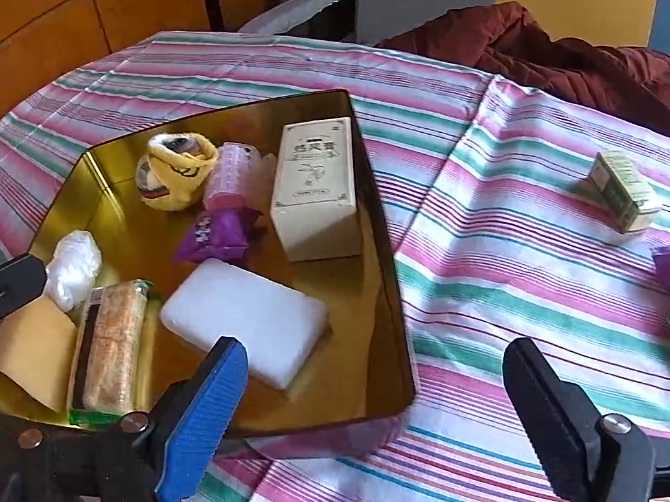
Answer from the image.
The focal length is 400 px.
**Question:** In the image, to move the gold tray near (348, 397) to the box near (312, 198), is the direction down or up?
**Answer:** up

**Question:** Is the box near (312, 198) over 30mm wide?
**Answer:** Yes.

